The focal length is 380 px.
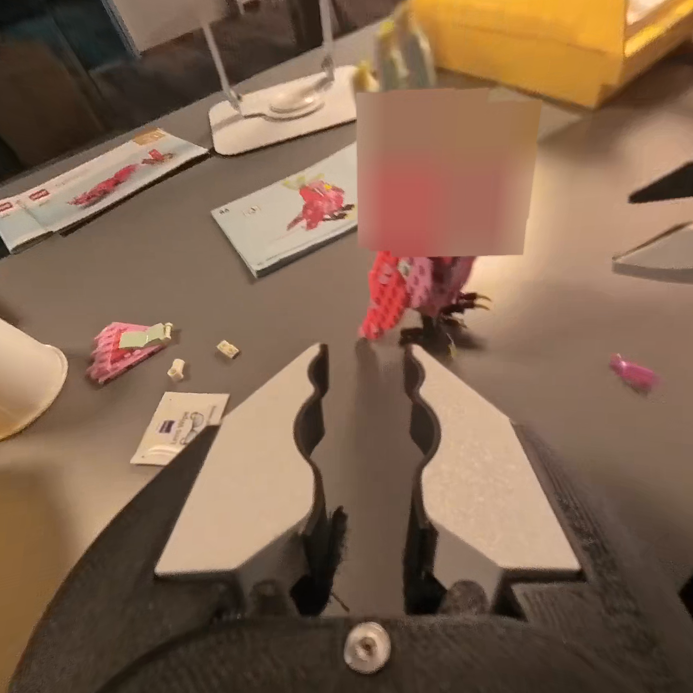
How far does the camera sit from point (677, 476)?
0.183 metres

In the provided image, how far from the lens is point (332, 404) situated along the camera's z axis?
251 mm

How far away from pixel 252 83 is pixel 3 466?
605mm

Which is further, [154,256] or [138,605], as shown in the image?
[154,256]

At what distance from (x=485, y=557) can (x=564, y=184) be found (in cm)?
38.5

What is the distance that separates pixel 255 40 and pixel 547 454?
12.677 ft

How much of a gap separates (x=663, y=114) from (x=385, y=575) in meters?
0.506

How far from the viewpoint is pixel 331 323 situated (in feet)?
0.977

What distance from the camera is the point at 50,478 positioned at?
10.09 inches

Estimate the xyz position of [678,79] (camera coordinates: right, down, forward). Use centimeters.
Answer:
(36.4, -28.8, 42.9)

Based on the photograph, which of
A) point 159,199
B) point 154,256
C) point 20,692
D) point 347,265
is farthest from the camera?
point 159,199

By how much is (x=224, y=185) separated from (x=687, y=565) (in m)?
0.503

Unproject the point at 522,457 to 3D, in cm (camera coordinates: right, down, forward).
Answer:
(3.9, 2.5, 8.0)

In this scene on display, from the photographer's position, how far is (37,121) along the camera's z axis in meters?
2.295

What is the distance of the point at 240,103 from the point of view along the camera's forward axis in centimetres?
57.0

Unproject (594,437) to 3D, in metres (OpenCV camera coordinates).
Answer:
(0.142, 0.052, 0.204)

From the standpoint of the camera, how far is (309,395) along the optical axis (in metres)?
0.105

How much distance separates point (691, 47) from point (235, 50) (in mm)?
3355

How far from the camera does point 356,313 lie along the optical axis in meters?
0.299

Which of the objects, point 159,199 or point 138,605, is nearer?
point 138,605

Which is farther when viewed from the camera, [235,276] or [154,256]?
[154,256]

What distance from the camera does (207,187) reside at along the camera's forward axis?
1.511 feet

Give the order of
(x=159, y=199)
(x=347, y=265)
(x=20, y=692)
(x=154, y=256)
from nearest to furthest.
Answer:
(x=20, y=692) → (x=347, y=265) → (x=154, y=256) → (x=159, y=199)
